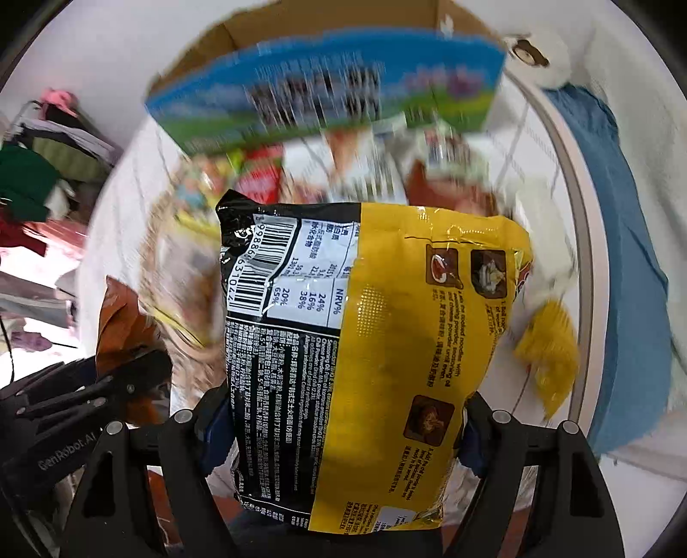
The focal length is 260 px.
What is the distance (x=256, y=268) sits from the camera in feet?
0.281

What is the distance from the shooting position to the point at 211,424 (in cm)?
6.9

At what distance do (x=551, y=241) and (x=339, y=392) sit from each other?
207mm

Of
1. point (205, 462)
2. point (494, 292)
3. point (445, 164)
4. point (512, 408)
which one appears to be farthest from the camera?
point (445, 164)

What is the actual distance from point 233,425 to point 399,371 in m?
0.062

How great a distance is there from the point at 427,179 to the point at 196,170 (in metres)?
0.221

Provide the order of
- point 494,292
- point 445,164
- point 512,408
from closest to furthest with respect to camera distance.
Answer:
point 494,292
point 512,408
point 445,164

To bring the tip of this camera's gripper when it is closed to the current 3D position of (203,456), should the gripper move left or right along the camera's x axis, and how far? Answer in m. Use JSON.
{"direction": "left", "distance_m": 0.042}

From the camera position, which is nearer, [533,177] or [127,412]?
[127,412]

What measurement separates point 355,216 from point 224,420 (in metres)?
0.085

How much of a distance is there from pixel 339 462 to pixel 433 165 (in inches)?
8.41

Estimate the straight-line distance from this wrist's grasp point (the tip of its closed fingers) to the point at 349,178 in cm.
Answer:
14.8

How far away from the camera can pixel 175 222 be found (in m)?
0.231

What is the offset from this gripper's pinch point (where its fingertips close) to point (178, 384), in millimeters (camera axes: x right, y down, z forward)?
(-148, 48, 69)

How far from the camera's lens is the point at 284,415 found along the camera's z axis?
0.266 ft

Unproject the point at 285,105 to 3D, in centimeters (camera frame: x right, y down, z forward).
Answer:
(-3.9, -13.0, 15.1)

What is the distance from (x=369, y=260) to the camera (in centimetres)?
8.5

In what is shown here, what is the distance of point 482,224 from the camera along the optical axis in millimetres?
91

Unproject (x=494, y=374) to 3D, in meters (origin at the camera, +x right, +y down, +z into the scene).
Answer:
(0.108, 0.059, 0.159)

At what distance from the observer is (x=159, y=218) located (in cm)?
23.7

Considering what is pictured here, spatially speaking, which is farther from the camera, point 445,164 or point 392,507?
point 445,164

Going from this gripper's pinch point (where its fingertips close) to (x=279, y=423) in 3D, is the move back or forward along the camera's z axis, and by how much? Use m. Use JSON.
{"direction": "back", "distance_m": 0.048}

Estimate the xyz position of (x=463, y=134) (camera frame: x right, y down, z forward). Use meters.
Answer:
(0.110, -0.141, 0.192)

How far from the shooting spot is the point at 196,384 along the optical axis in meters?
0.196

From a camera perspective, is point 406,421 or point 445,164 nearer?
point 406,421

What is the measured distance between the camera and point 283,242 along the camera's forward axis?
8.9cm

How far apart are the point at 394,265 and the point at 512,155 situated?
0.687 feet
